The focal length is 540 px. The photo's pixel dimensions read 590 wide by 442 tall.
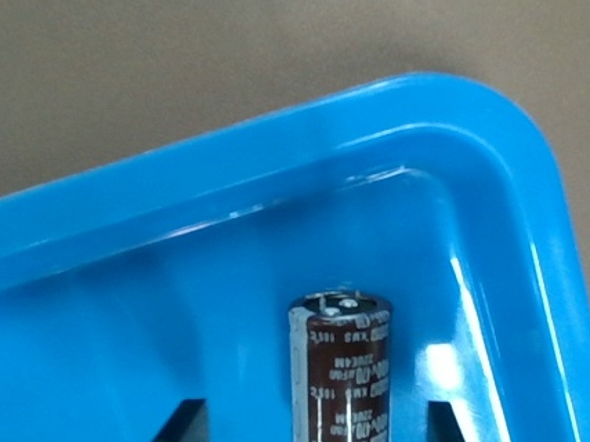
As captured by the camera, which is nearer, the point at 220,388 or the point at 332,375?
the point at 332,375

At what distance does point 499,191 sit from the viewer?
0.14m

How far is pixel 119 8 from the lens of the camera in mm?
165

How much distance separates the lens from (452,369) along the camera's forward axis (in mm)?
169

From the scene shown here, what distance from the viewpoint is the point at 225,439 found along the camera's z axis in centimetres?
17.9

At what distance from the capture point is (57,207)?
140 millimetres

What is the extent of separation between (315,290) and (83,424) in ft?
0.29

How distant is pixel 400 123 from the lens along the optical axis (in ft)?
0.43

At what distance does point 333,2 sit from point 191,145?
6.4 centimetres

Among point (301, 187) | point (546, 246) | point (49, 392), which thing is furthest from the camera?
point (49, 392)

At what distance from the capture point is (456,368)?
169 millimetres

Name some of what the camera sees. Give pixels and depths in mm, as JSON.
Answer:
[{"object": "brown capacitor", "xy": [346, 379], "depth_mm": 141}, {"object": "blue tray", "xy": [554, 250], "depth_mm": 133}]

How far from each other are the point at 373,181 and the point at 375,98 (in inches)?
1.44

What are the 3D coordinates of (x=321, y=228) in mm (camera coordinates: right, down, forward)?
(8, 2, 165)

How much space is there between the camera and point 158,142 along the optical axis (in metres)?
0.17

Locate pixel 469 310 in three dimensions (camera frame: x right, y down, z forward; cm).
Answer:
(5.6, 2.8, 16.6)

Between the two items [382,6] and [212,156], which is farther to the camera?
[382,6]
